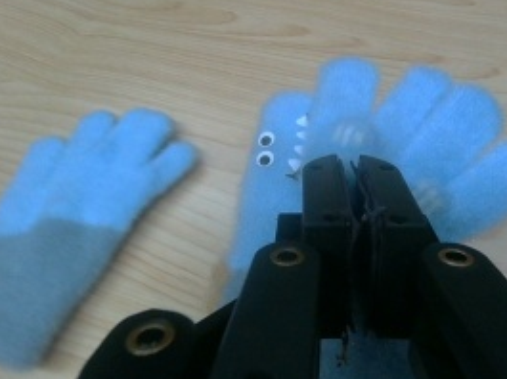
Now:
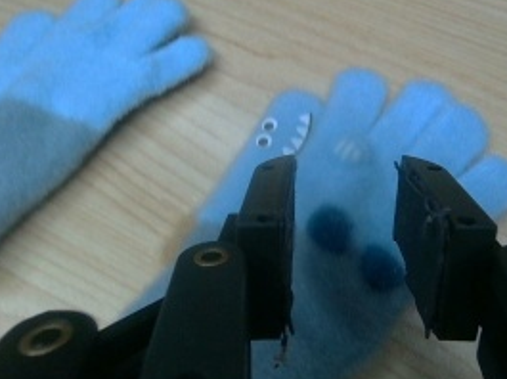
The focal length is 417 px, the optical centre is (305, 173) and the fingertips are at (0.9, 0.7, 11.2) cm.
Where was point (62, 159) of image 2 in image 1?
[98, 259]
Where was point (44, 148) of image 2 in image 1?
[84, 252]
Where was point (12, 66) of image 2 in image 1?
[40, 188]
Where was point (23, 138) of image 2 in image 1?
[66, 248]
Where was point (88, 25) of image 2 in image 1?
[94, 145]
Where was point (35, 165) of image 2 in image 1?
[79, 267]
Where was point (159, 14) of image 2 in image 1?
[149, 127]
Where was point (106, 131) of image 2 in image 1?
[127, 230]
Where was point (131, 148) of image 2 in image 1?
[147, 239]
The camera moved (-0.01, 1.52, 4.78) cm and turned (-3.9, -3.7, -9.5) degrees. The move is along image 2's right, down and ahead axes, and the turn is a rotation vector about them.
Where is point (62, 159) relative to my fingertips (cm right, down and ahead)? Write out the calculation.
Same point in image 1: (98, 259)
Lens distortion: small
With the camera's turn undone = (98, 259) rotated by (3.9, 3.7, 9.5) degrees = (124, 196)
Parallax in x = 124 - 62 = 62 px
Pixels from centre = 124 - 305 = -181 px
Depth = (focal length * move right - pixels from centre * move ahead) / parallax = (417 * (-0.01) - (-181) * 4.78) / 62 = (-4.17 - (-865.18)) / 62 = 861.01 / 62 = 13.9 cm
Right of the camera = (x - centre x) * depth / focal length = (62 - 305) * 13.9 / 417 = -8.1 cm
Down from the camera = (y - centre y) * depth / focal length = (159 - 173) * 13.9 / 417 = -0.5 cm
Offset = (right, down, depth) - fingertips = (-8.1, -0.5, 13.9) - (0.9, 0.7, 11.2) = (-9.0, -1.2, 2.7) cm
If I closed now, would that point be between the fingertips? no
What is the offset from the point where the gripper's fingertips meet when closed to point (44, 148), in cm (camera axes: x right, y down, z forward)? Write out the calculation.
Same point in image 1: (84, 252)
Lens distortion: small
With the camera's turn undone = (84, 252) rotated by (3.9, 3.7, 9.5) degrees = (112, 187)
Parallax in x = 112 - 44 = 68 px
Pixels from centre = 112 - 305 = -193 px
Depth = (focal length * move right - pixels from centre * move ahead) / parallax = (417 * (-0.01) - (-193) * 4.78) / 68 = (-4.17 - (-922.54)) / 68 = 918.37 / 68 = 13.5 cm
Right of the camera = (x - centre x) * depth / focal length = (44 - 305) * 13.5 / 417 = -8.4 cm
Down from the camera = (y - centre y) * depth / focal length = (148 - 173) * 13.5 / 417 = -0.8 cm
Offset = (right, down, depth) - fingertips = (-8.4, -0.8, 13.5) - (0.9, 0.7, 11.2) = (-9.3, -1.5, 2.3) cm
If I closed now, would that point be between the fingertips? no
